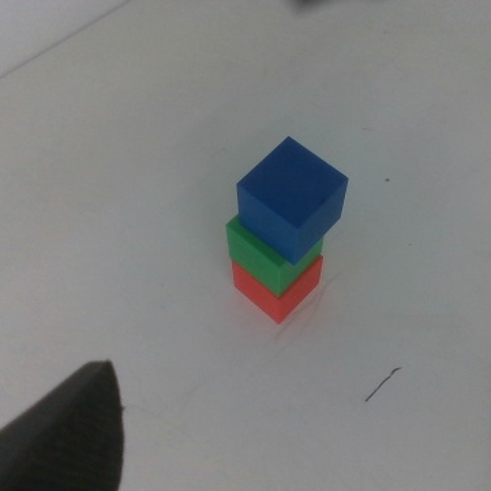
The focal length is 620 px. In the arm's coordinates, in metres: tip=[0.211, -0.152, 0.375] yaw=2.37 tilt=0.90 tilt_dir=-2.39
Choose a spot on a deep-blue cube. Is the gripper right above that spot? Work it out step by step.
Deep-blue cube: pixel (291, 190)
Going straight down, the gripper lands: below the picture
Offset right in the picture ≈ 0.005 m
Offset up in the picture ≈ 0.191 m
Picture right, in the arm's axes = (cos(yaw), sin(yaw)) = (cos(2.37), sin(2.37)) = (-0.717, 0.697)
Picture up, in the arm's axes = (-sin(yaw), cos(yaw)) = (-0.697, -0.717)
Move = offset right * picture right + offset up * picture up = 0.005 * (-0.717, 0.697) + 0.191 * (-0.697, -0.717) = (-0.137, -0.133) m
Target = tip + move = (0.211, -0.152) + (-0.137, -0.133) = (0.074, -0.285) m
Distance to move = sqrt((-0.137)^2 + (-0.133)^2) = 0.191 m
Lined up (within 0.02 m)? 0.191 >= 0.02, so no
